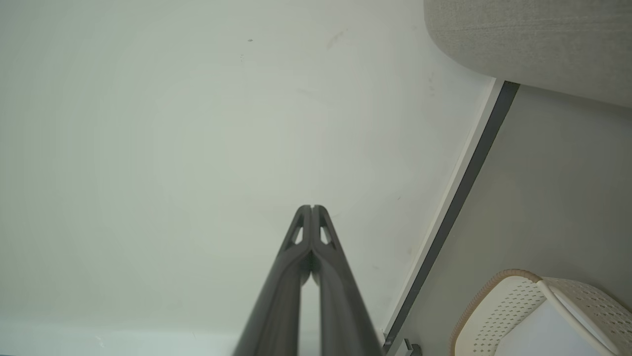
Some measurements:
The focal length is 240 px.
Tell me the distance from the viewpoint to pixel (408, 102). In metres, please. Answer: 0.538 m
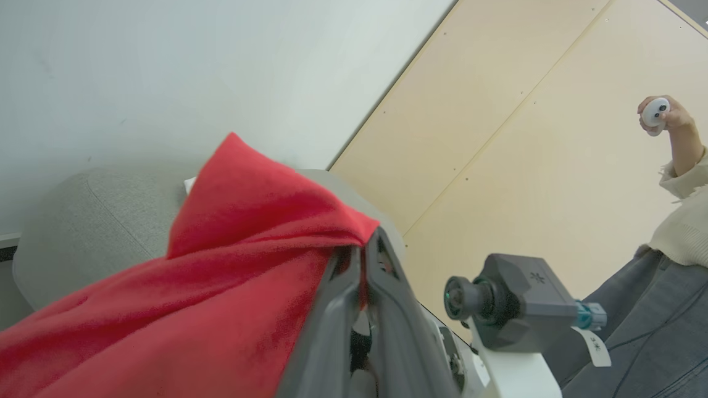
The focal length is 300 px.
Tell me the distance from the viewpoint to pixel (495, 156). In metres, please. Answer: 1.252 m
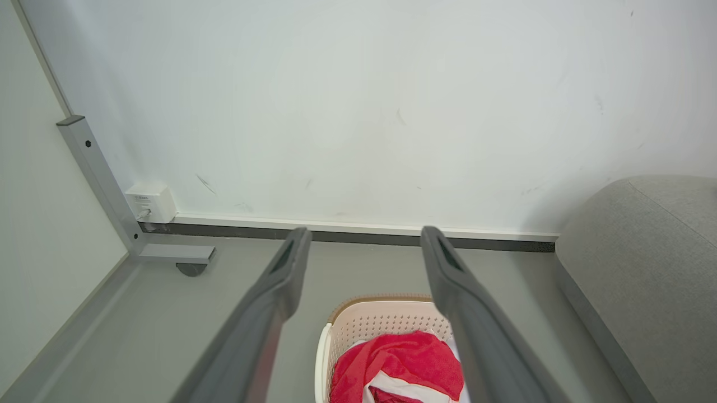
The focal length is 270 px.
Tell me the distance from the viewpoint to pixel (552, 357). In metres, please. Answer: 0.558 m
